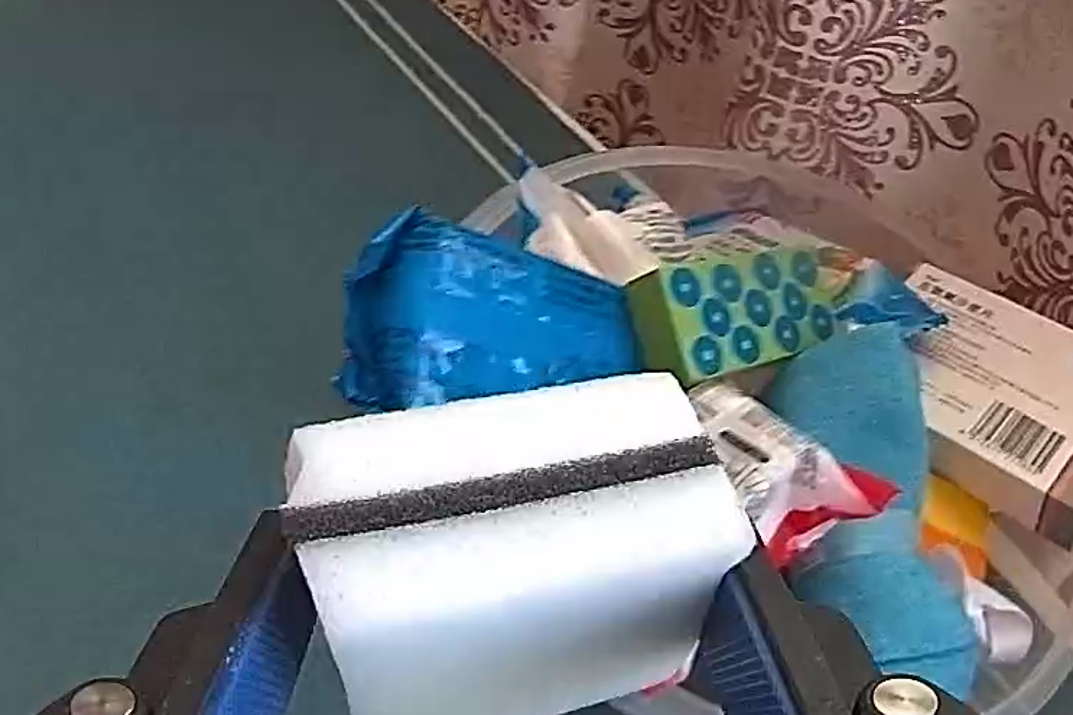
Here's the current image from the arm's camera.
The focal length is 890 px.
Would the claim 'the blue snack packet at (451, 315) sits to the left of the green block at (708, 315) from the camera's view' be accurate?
Yes
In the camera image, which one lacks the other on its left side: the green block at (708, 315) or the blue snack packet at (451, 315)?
The blue snack packet
